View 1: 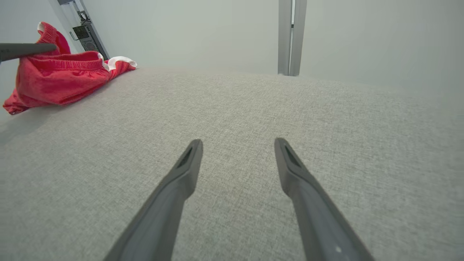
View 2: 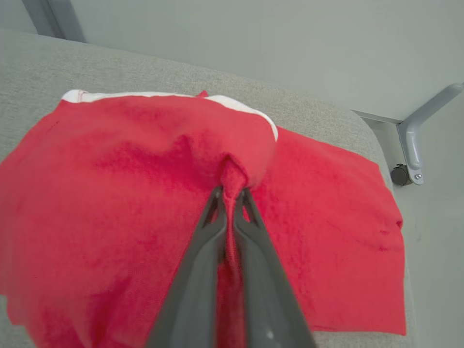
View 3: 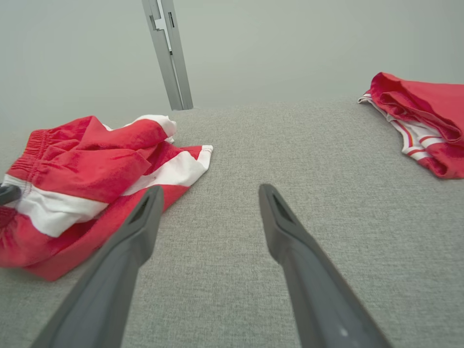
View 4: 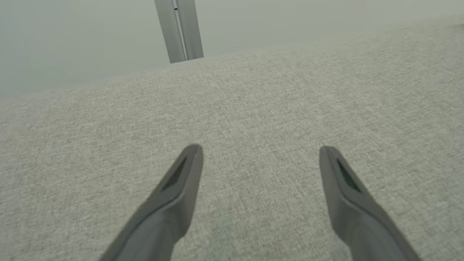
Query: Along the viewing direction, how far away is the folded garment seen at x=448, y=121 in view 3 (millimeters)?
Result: 236 millimetres
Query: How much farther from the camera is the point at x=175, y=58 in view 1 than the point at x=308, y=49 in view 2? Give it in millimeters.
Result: 265 millimetres
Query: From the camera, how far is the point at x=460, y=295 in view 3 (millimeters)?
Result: 156 millimetres
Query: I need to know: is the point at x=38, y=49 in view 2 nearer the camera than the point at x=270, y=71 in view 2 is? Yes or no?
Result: yes
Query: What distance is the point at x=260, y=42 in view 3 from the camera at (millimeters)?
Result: 639 millimetres
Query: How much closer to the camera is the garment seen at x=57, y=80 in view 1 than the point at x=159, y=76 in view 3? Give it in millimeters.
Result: 418 millimetres
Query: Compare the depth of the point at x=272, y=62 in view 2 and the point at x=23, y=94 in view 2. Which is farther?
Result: the point at x=272, y=62 in view 2
